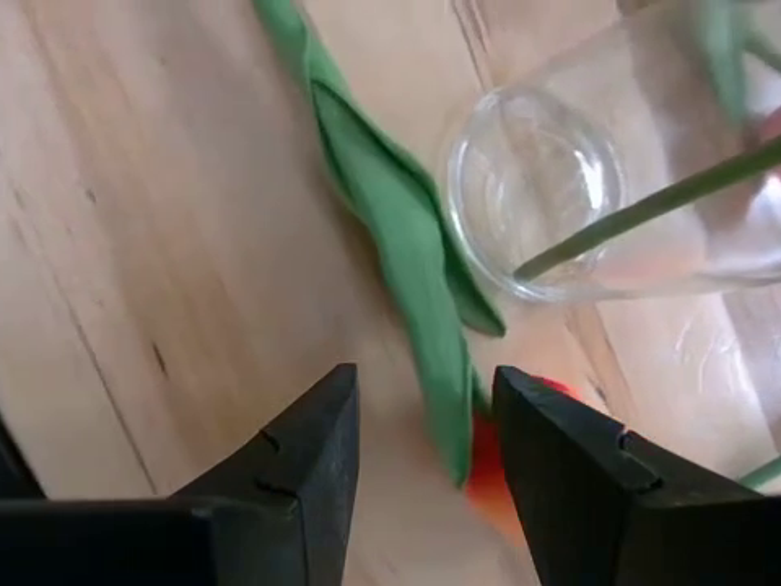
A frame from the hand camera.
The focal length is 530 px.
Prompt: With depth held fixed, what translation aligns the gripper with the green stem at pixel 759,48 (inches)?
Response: right: 4.4, then up: 2.8

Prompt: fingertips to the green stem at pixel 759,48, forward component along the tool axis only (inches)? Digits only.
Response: 3.6

